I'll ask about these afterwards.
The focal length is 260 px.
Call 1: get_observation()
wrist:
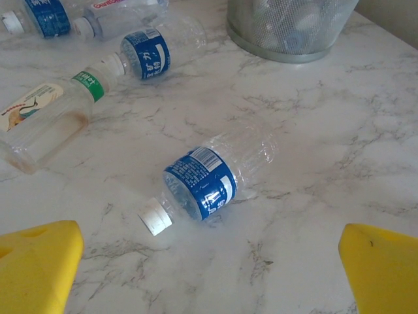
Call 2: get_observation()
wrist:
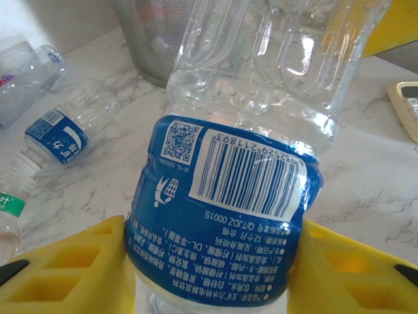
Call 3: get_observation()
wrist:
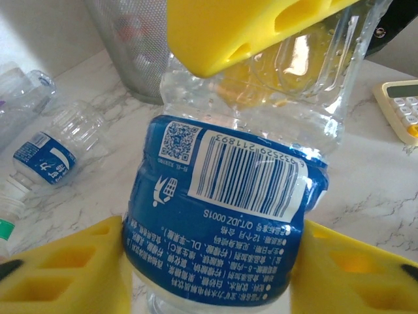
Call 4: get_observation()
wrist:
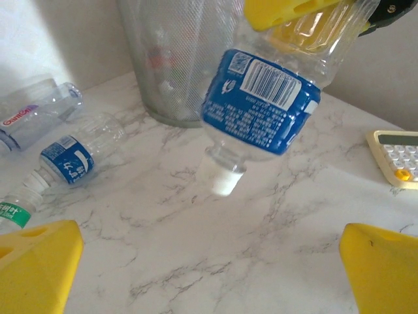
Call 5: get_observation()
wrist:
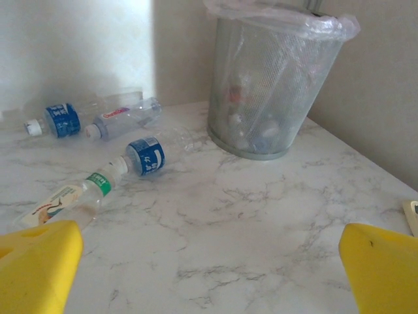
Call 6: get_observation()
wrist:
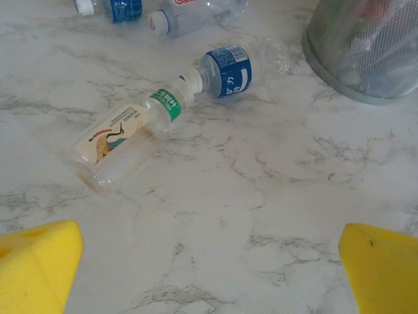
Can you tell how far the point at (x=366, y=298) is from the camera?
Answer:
8.1 centimetres
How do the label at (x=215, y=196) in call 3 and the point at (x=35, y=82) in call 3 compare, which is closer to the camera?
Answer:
the label at (x=215, y=196) in call 3
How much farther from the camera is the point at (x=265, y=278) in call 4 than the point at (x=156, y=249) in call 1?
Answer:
6.0 centimetres
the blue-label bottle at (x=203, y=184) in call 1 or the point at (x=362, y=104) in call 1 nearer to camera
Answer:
the blue-label bottle at (x=203, y=184) in call 1
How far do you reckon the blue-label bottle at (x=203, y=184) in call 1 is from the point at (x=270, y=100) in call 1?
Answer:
21.9 centimetres
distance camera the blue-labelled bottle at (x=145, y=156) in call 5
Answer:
44.5 centimetres
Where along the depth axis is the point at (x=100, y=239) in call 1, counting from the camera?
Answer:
25.1 centimetres
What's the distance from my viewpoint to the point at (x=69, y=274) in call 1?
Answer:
8.9 centimetres
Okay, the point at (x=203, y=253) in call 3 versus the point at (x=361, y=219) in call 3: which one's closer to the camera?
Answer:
the point at (x=203, y=253) in call 3
